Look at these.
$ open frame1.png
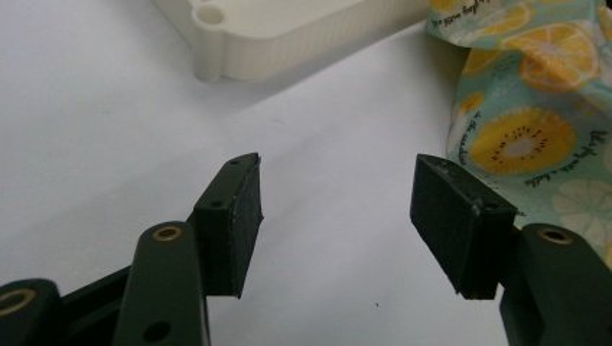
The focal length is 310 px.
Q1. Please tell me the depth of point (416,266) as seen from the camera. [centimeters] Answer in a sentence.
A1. Point (416,266) lies at roughly 16 cm from the camera.

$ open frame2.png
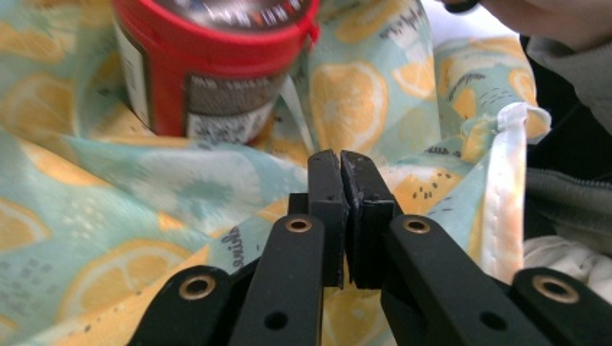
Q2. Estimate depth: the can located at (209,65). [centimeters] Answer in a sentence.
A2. The distance from the camera to the can located at (209,65) is 9 cm.

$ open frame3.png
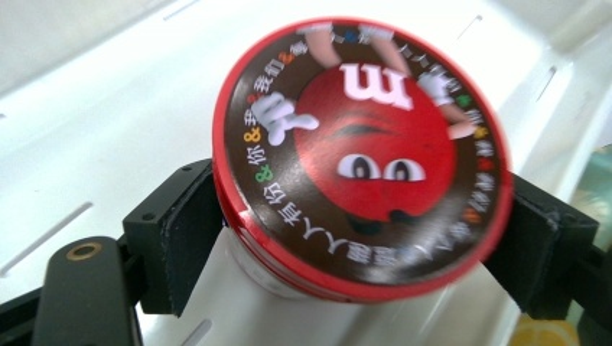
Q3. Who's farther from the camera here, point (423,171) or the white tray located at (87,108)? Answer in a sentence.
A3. Measured from the camera, the farther of point (423,171) and the white tray located at (87,108) is the white tray located at (87,108).

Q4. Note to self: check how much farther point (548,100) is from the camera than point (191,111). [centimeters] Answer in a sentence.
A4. The depth gap between point (191,111) and the farther point (548,100) is 4 cm.

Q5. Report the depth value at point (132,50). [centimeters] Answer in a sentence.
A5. From the viewpoint of this photo, point (132,50) is 15 cm away.

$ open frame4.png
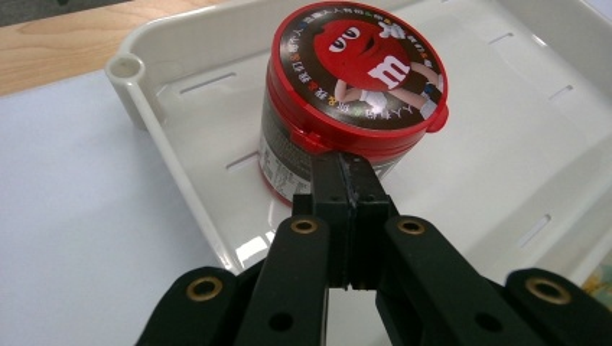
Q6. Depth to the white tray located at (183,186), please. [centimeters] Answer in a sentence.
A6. The white tray located at (183,186) has a depth from the camera of 12 cm.

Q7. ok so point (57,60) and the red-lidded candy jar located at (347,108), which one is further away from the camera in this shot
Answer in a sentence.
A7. Given point (57,60) and the red-lidded candy jar located at (347,108), the farther one from the lens is point (57,60).

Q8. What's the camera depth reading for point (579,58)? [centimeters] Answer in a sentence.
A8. In this image, the depth of point (579,58) is roughly 25 cm.

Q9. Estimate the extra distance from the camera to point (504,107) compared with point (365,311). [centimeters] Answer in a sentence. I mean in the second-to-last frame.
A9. The offset in depth of point (504,107) relative to point (365,311) is 5 cm.

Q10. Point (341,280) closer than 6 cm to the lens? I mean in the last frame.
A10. no

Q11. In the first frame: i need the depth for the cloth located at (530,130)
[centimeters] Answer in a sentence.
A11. The distance between the lens and the cloth located at (530,130) is 16 cm.

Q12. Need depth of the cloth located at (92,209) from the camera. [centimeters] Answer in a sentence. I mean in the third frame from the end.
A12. Relative to the camera, the cloth located at (92,209) sits at a depth of 10 cm.

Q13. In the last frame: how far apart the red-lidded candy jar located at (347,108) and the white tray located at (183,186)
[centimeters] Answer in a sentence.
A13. The Euclidean distance from the red-lidded candy jar located at (347,108) to the white tray located at (183,186) measures 7 cm.

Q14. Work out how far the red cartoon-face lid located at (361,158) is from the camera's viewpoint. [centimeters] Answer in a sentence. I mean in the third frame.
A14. The red cartoon-face lid located at (361,158) appears at a camera distance of 6 cm.

